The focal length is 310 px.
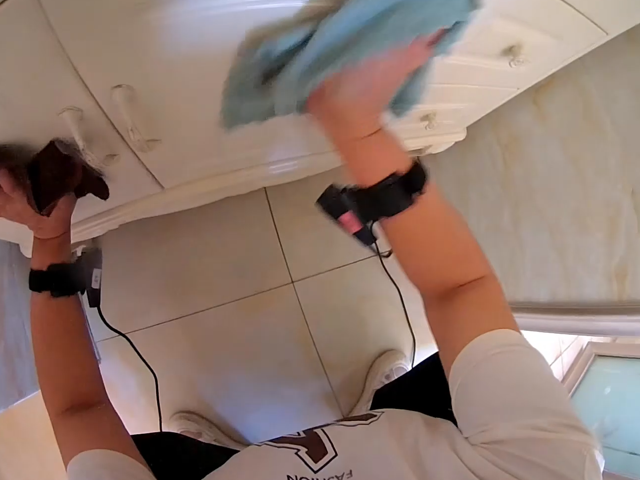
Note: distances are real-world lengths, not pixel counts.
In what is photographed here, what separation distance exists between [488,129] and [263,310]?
25.00 inches

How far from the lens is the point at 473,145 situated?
59.8 centimetres

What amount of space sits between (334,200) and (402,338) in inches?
21.05

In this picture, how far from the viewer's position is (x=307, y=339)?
67.6 cm

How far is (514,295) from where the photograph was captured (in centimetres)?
58.5

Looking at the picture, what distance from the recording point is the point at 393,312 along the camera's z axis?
2.347 ft

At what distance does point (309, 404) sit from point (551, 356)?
92.0 centimetres

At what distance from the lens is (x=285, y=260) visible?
27.15 inches

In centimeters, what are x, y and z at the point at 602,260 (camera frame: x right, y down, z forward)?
(47.9, 3.7, 35.4)

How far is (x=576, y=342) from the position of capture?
86.5 centimetres

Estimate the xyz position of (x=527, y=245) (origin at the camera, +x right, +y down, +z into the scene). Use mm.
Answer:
(430, 12, 531)

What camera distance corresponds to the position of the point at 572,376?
0.797 metres

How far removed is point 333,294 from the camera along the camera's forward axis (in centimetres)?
70.3

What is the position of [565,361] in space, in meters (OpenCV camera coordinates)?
(0.945, 0.495, 0.840)

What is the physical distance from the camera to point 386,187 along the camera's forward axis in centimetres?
26.6
